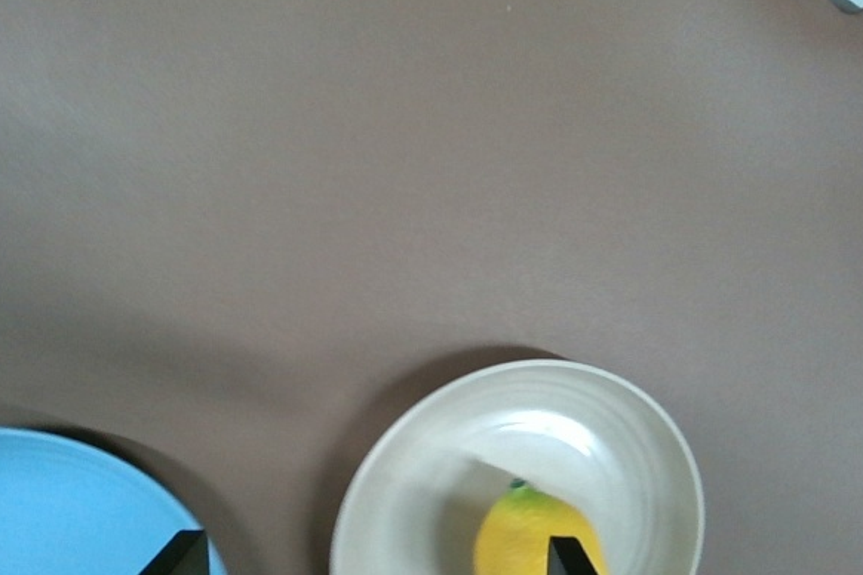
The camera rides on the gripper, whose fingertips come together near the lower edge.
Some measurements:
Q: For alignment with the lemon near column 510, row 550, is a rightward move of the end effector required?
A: Yes
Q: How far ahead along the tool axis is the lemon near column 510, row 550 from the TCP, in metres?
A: 0.088 metres along the approach axis.
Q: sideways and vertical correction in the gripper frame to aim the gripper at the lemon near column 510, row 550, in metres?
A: The alignment correction needed for the lemon near column 510, row 550 in gripper coordinates is 0.053 metres to the right and 0.037 metres down.
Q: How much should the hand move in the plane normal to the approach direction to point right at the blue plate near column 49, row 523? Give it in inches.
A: In the end effector's frame, pointing the fingers straight at the blue plate near column 49, row 523 calls for a shift of 6.2 inches to the left and 1.1 inches down.
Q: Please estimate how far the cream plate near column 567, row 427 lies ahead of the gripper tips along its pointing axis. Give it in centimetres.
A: 14.1 centimetres.
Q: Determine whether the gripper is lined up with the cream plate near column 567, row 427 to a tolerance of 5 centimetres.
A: No
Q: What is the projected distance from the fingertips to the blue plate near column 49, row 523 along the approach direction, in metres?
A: I'd say 0.093 metres.
